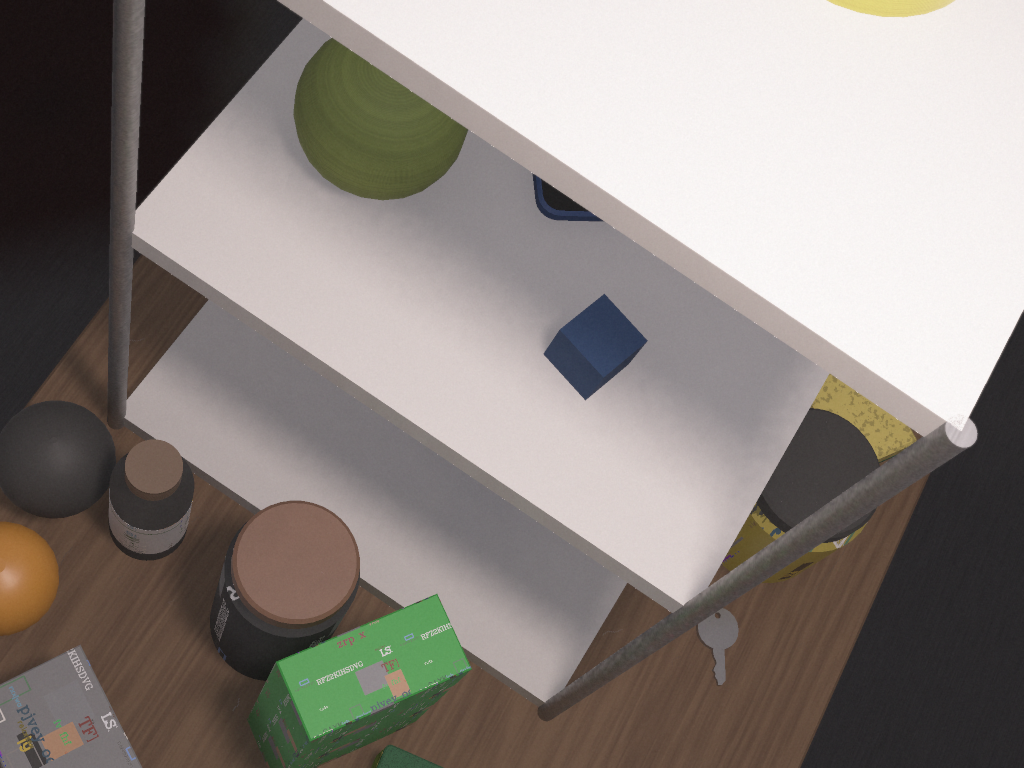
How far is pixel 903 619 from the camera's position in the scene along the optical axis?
178.0 cm

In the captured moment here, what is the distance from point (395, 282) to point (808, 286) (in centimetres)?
28.2

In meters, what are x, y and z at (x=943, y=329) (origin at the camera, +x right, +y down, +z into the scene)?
(0.137, -0.017, 0.505)

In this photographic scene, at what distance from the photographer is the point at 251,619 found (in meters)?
0.804

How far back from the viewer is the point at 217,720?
904 millimetres

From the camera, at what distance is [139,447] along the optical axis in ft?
2.754

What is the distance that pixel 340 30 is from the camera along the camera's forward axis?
502 millimetres

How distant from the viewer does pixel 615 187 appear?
0.495 m

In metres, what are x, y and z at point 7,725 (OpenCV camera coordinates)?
(-0.254, 0.172, 0.803)

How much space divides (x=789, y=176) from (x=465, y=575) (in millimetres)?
491

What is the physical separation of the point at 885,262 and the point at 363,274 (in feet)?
0.969

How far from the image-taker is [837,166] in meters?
0.518

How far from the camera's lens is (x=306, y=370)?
97.7 cm

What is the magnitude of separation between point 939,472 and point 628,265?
1.185 meters

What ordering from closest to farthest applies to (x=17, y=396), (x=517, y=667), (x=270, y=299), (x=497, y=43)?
(x=497, y=43) < (x=270, y=299) < (x=517, y=667) < (x=17, y=396)

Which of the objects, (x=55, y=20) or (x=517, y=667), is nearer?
(x=517, y=667)

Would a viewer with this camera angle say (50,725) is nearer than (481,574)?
Yes
